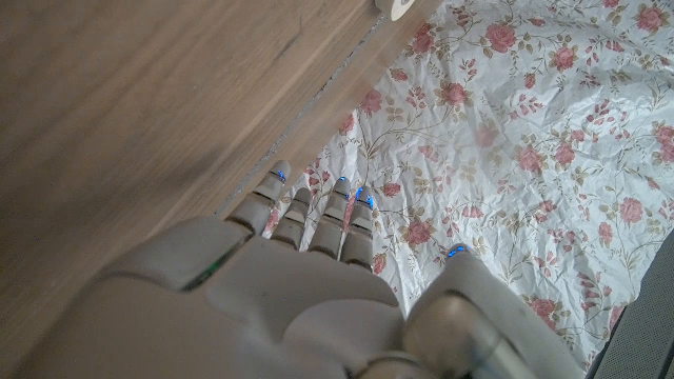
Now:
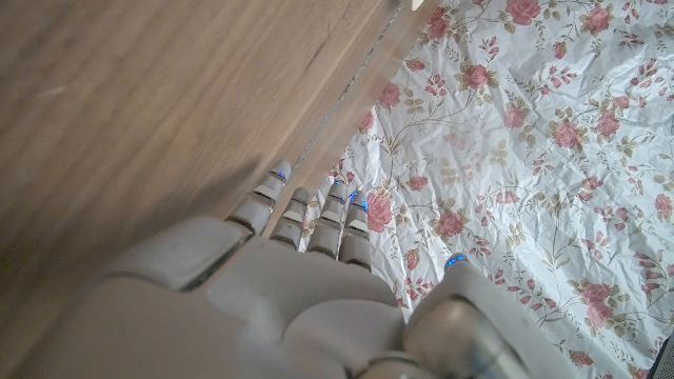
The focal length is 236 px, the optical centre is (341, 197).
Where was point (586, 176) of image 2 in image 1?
[542, 199]
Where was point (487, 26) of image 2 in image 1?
[467, 48]
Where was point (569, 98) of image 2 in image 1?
[534, 125]
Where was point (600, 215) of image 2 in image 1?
[552, 236]
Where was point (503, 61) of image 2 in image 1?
[480, 83]
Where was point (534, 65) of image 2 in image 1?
[506, 91]
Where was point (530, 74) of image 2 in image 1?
[502, 98]
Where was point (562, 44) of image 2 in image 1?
[532, 75]
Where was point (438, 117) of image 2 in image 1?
[416, 128]
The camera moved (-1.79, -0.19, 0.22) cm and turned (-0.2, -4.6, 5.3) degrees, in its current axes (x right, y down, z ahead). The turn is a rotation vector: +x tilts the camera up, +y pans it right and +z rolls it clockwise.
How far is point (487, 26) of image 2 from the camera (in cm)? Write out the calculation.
In image 1: (467, 48)
Lens distortion: small, but non-square pixels can throw off triangulation
Depth by eye ~ 57.3 cm
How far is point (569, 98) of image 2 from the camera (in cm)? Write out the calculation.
In image 1: (534, 125)
Lens distortion: small, but non-square pixels can throw off triangulation
Depth by eye ~ 54.7 cm
